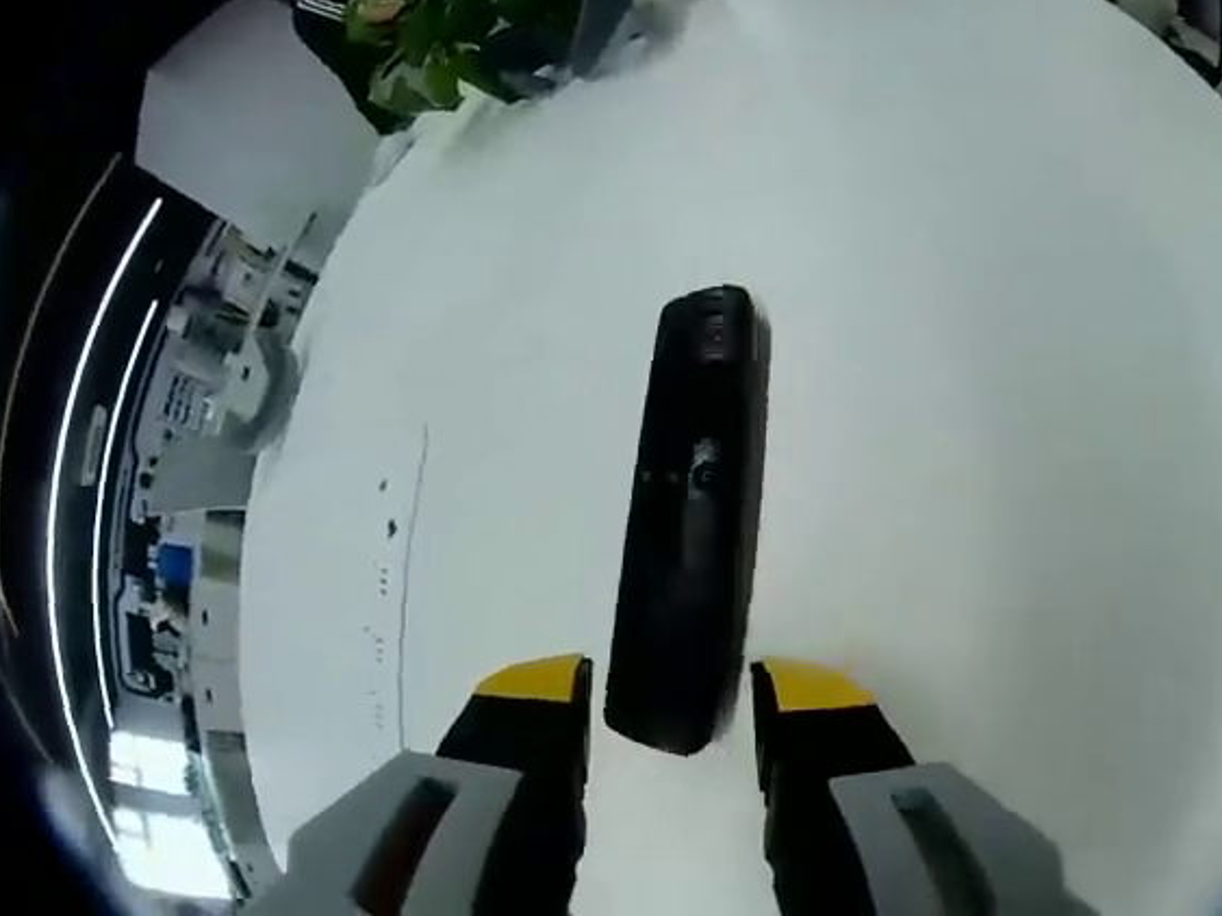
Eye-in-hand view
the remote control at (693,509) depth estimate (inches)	5.4
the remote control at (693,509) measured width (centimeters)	4.0
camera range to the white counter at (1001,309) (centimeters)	12.3
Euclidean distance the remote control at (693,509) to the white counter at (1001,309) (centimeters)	12.4
